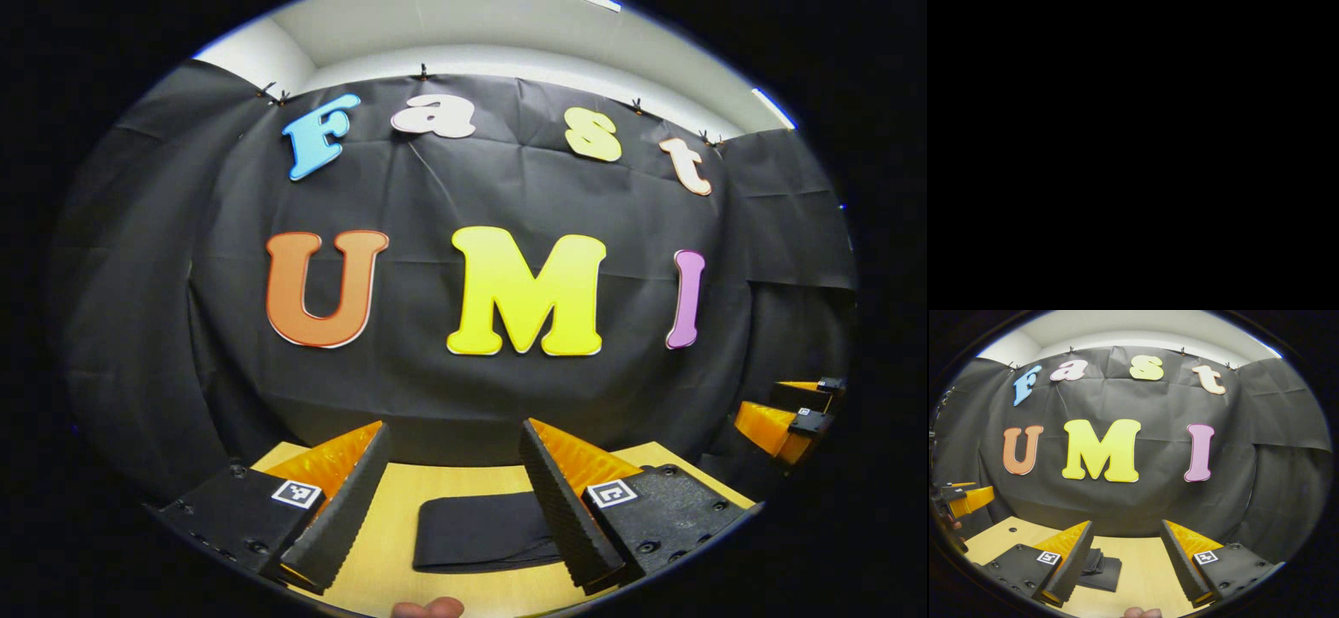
- does the spot at pixel 1077,519 sit further than 100 centimeters away from the lens
Reply YES or NO.
- NO.
- does the table located at 1143,567 sit further than 32 centimeters away from the lens
Reply YES or NO.
- YES.
- does the folded jeans located at 1098,567 sit further than 20 centimeters away from the lens
Reply YES or NO.
- YES.
- does the black cloth wall located at 1117,502 sit further than 100 centimeters away from the lens
Reply YES or NO.
- NO.
- does the spot at pixel 1077,481 sit further than 140 centimeters away from the lens
Reply YES or NO.
- NO.
- does the spot at pixel 1228,506 sit further than 100 centimeters away from the lens
Reply YES or NO.
- NO.
